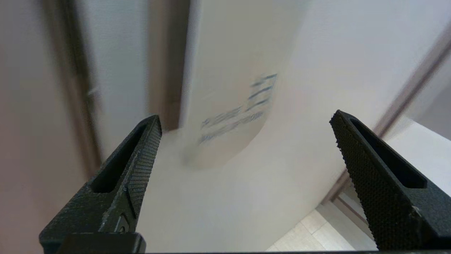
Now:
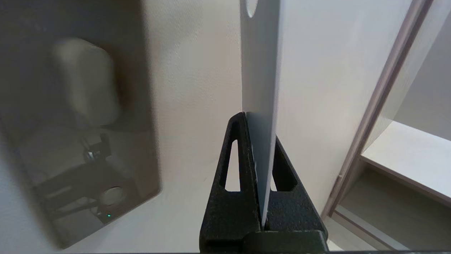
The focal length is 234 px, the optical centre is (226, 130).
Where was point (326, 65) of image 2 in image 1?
[371, 48]
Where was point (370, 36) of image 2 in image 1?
[419, 28]
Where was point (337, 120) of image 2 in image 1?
[365, 106]
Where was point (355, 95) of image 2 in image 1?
[387, 86]
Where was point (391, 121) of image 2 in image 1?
[414, 123]
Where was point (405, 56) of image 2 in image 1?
[448, 56]
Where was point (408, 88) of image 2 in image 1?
[440, 93]
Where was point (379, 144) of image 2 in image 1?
[396, 143]
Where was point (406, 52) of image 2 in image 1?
[450, 52]
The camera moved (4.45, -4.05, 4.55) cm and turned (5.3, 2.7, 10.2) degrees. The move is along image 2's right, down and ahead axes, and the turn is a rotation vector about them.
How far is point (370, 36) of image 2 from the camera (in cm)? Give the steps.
In image 1: (419, 28)
Lens distortion: small
With the camera's turn undone = (419, 28) rotated by (-5.3, -2.7, -10.2) degrees = (377, 27)
Parallax in y = 27 - 36 = -9 px, too small to triangulate
Estimated depth ~ 50.1 cm
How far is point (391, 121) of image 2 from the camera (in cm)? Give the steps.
In image 1: (414, 123)
Lens distortion: small
With the camera's turn undone = (414, 123) rotated by (-5.3, -2.7, -10.2) degrees = (394, 113)
Parallax in y = 113 - 121 = -8 px, too small to triangulate
Estimated depth ~ 110.0 cm
